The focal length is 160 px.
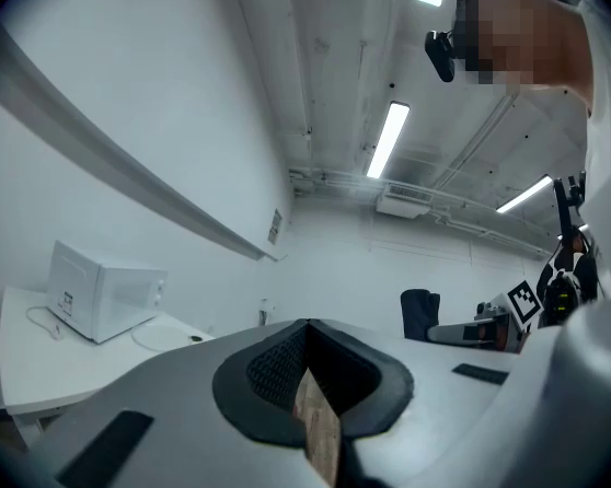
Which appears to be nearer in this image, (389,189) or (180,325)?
(180,325)

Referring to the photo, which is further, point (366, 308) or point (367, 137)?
point (366, 308)

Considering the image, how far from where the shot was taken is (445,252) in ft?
10.168

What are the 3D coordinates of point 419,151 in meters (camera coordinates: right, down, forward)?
(1.805, -1.451, 2.081)

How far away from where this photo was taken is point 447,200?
2.691m

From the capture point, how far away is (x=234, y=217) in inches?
62.86

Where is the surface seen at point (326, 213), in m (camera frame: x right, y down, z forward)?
(0.470, -0.663, 3.572)

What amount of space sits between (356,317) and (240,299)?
208.2 cm

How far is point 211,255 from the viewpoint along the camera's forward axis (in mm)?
1564

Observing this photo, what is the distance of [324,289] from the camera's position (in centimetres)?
309.7

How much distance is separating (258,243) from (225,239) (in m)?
0.573

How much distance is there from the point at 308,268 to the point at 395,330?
2119mm

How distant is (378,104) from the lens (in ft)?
5.300

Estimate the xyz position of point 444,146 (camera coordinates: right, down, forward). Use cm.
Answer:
(210.3, -147.6, 183.0)

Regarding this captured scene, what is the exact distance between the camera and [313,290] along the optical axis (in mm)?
3101

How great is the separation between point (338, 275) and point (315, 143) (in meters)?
2.417

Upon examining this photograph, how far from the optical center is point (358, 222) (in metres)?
3.456

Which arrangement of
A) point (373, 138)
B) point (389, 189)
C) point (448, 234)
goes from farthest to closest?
point (448, 234) → point (389, 189) → point (373, 138)

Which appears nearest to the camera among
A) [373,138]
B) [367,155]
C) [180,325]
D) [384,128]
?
[180,325]

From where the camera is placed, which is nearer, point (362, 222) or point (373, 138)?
point (373, 138)

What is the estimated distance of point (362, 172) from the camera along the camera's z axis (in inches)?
108.49

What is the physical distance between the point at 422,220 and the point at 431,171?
4.423ft

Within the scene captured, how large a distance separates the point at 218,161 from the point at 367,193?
306.5 centimetres
